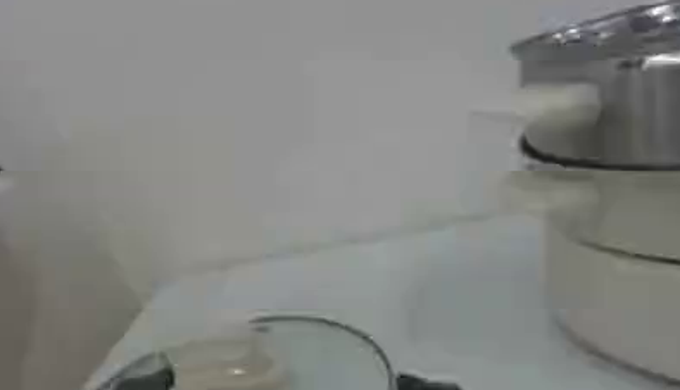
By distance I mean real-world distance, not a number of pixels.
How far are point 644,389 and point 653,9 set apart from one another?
0.317 meters

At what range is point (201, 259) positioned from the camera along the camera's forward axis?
80.0 centimetres

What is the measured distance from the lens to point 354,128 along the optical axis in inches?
29.43

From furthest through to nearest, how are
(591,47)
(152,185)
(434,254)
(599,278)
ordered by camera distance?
1. (152,185)
2. (434,254)
3. (599,278)
4. (591,47)

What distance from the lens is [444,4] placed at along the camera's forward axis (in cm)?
70.7

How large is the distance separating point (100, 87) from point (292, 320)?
41.3cm

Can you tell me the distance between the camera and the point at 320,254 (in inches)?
30.14

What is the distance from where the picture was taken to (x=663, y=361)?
1.230 ft

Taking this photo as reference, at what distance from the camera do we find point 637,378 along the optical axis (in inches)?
16.03

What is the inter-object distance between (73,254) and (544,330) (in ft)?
2.120

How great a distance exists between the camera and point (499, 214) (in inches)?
29.72

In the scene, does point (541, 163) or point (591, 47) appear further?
point (541, 163)

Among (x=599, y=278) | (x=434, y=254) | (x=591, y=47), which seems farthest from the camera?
(x=434, y=254)

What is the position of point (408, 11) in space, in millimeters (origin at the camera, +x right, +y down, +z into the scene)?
(77, -216, 711)

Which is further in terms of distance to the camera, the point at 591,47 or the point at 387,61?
the point at 387,61

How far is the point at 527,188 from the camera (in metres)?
0.407

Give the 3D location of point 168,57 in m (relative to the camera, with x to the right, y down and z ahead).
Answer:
(-0.224, -0.178, 0.730)

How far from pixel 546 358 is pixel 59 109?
0.664 meters

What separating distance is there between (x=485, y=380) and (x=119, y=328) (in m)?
0.598

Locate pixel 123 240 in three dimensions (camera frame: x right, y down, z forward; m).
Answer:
(-0.316, 0.066, 0.795)

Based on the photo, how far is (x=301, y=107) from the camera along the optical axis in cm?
74.3

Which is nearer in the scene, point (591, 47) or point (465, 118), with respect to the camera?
point (591, 47)

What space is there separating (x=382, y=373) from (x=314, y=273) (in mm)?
246
